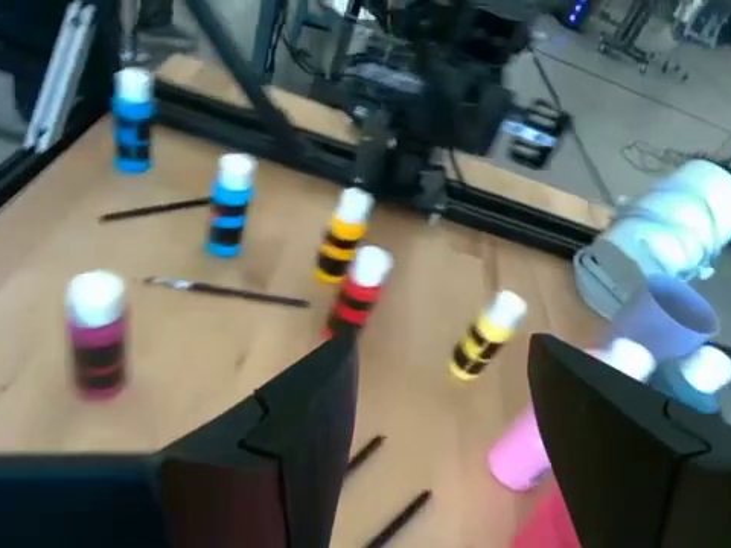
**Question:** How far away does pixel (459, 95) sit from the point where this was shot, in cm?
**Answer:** 37.3 centimeters

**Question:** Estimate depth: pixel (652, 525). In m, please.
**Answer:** 0.061 meters

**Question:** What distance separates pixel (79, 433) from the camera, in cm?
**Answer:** 33.8 centimeters

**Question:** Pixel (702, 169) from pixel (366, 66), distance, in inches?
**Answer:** 16.0 inches

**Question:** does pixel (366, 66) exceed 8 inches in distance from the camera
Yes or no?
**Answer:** yes

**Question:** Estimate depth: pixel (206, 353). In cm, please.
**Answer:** 40.6 centimeters

